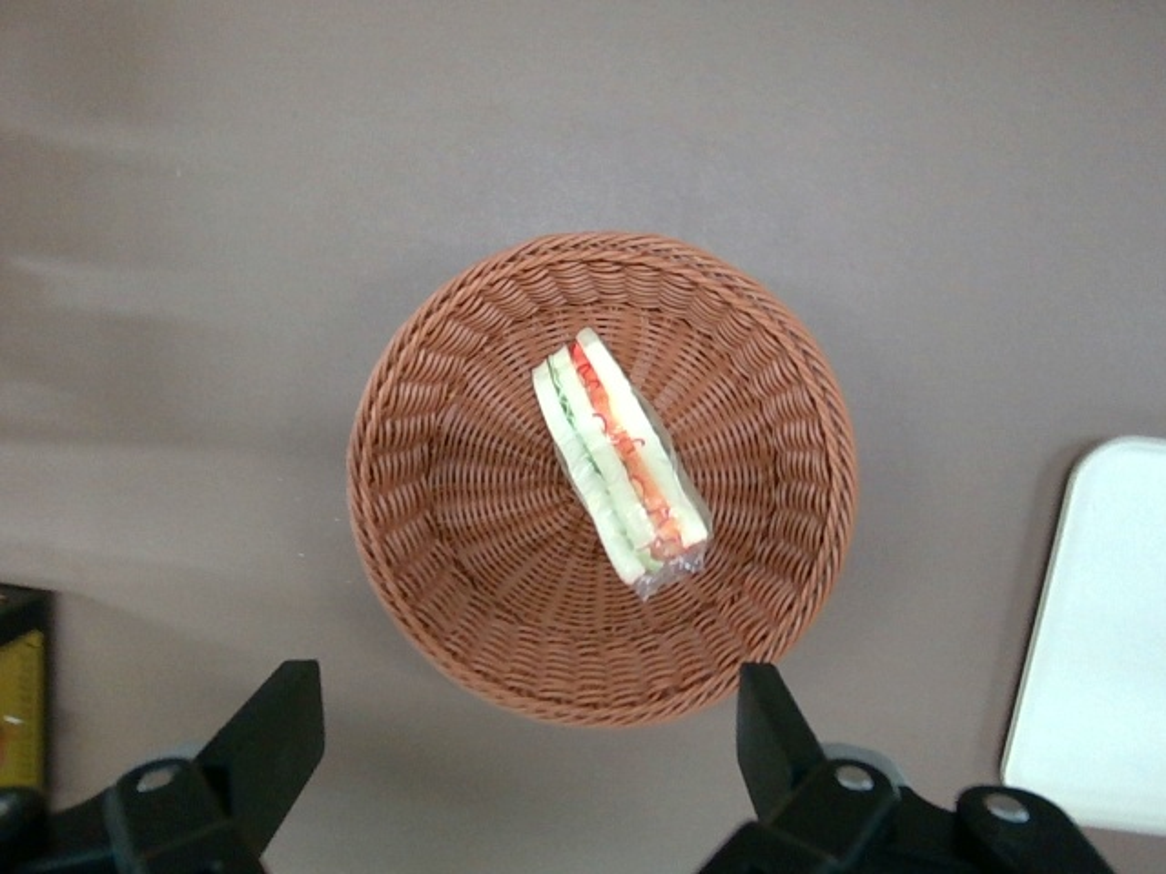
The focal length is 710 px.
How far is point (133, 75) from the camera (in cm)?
42.7
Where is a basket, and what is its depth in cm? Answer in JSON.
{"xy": [483, 556], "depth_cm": 46.1}
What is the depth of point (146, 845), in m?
0.09
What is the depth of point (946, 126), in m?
0.42
